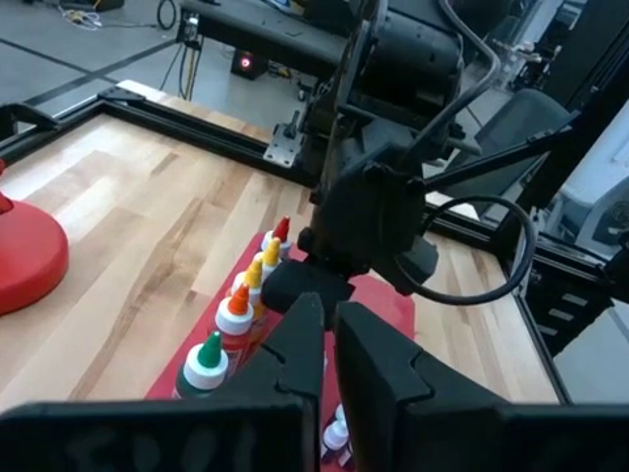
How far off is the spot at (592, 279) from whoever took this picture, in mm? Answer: 771 mm
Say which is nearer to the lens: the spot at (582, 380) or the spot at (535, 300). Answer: The spot at (535, 300)
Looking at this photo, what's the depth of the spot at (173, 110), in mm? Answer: 758 mm
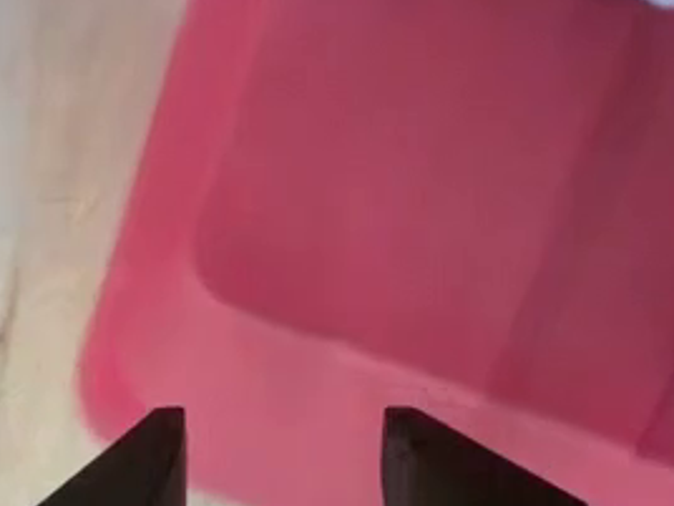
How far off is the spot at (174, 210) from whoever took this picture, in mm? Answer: 209 mm
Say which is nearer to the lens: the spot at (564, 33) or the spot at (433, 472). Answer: The spot at (433, 472)
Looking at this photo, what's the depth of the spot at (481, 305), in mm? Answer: 218 mm
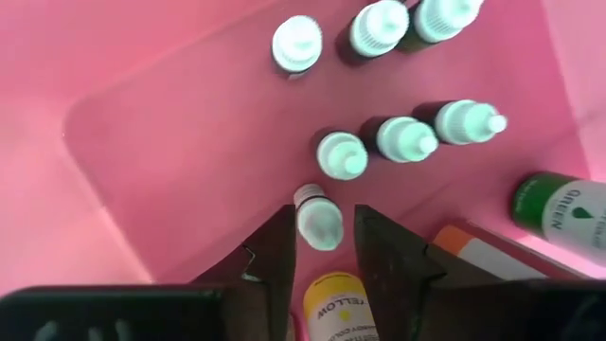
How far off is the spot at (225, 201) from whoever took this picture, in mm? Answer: 150 mm
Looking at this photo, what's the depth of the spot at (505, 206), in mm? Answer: 167 mm
